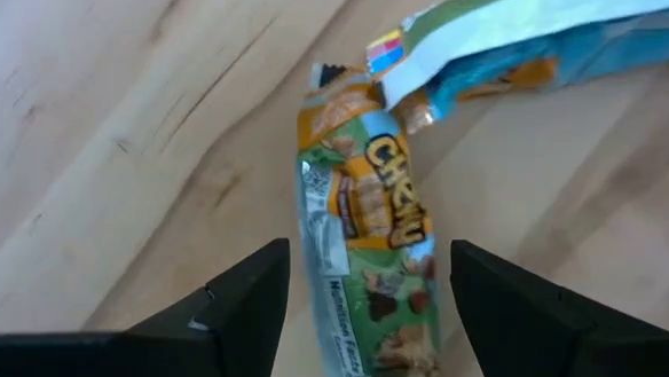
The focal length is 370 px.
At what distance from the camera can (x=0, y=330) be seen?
0.12m

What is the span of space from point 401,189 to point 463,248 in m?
0.02

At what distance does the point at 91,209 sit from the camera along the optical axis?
0.392ft

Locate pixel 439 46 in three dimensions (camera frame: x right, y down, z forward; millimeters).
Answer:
(25, -34, 90)

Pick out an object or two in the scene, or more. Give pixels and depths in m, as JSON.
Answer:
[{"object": "wooden table", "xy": [105, 118], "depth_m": 0.116}]

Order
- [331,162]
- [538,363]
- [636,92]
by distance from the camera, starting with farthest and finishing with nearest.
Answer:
1. [636,92]
2. [331,162]
3. [538,363]

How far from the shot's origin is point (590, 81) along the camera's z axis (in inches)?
4.55

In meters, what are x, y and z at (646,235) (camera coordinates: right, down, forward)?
(0.104, 0.016, 0.122)

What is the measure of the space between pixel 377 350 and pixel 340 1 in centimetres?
10.3

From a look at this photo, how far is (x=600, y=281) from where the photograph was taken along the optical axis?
0.407 ft

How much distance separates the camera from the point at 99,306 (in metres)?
0.12

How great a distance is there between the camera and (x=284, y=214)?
12.0 cm

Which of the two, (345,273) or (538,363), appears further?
(345,273)

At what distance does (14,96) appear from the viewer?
115mm

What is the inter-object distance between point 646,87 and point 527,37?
63 mm

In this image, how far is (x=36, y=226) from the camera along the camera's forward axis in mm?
120

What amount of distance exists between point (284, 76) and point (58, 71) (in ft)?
0.23

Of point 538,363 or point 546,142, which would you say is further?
point 546,142
